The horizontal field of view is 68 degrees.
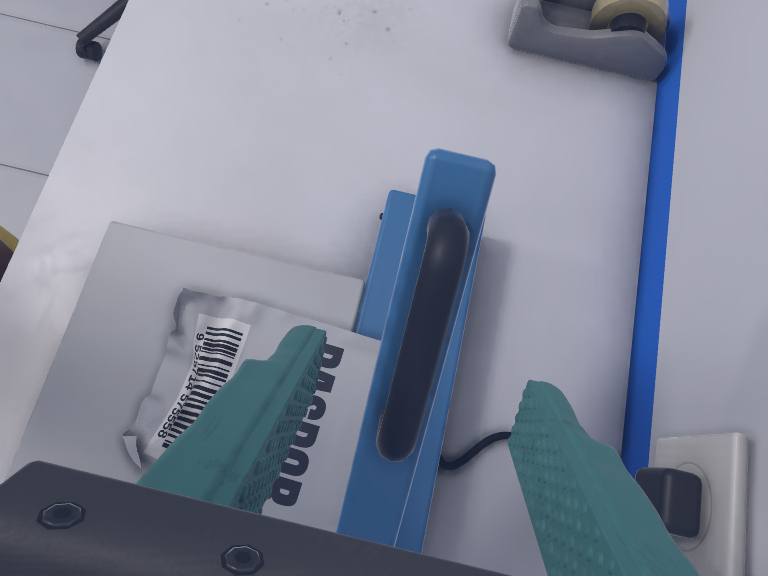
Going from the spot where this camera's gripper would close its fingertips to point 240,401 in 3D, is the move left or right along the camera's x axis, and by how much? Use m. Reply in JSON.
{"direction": "left", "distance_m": 0.041}

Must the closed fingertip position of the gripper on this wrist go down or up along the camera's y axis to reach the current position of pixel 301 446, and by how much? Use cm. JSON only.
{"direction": "down", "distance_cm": 7.6}

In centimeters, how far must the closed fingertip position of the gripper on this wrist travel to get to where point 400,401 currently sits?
3.6

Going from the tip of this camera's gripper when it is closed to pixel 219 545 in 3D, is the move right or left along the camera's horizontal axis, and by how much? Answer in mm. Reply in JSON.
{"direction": "left", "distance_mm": 30}

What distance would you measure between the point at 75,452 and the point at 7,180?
4.028 feet

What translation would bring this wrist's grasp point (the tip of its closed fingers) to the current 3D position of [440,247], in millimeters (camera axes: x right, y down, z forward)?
(9, -47, 20)

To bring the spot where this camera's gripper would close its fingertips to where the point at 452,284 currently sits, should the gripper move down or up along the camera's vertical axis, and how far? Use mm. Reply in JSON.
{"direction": "up", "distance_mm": 33}

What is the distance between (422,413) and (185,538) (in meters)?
0.162

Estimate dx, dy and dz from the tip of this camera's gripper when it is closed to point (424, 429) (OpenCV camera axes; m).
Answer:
(0.007, 0.033, 0.078)

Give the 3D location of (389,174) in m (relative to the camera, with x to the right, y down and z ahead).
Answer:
(0.005, -0.102, 0.512)

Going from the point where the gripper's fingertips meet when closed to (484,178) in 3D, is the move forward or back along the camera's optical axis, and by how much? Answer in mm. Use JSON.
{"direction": "forward", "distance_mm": 48}

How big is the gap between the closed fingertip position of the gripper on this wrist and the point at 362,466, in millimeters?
100

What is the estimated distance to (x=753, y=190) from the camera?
0.364 metres

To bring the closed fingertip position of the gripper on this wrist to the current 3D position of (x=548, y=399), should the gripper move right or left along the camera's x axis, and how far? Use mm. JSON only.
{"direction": "right", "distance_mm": 37}

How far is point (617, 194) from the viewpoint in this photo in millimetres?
520

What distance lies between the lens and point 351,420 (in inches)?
15.67

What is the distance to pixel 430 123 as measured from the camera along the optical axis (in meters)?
0.530

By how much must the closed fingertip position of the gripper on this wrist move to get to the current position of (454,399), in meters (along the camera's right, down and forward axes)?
(0.045, 0.057, 0.274)

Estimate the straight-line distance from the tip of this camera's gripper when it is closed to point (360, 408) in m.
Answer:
0.226

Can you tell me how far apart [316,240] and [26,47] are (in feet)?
4.594
